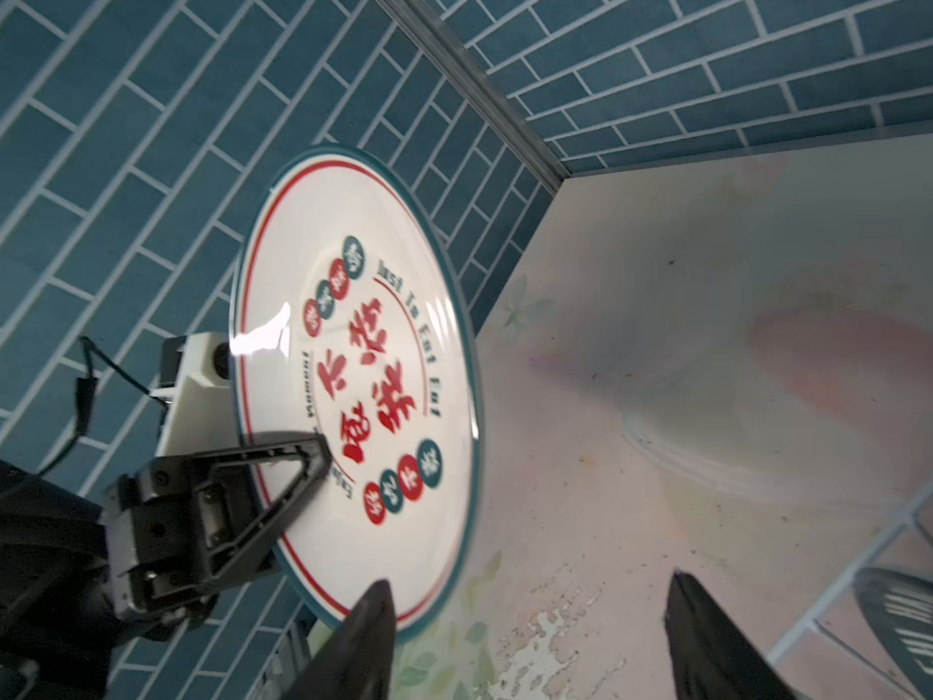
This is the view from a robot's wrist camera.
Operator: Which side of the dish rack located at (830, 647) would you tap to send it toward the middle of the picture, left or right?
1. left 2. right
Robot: 2
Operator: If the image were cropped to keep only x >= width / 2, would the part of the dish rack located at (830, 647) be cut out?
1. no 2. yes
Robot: 1
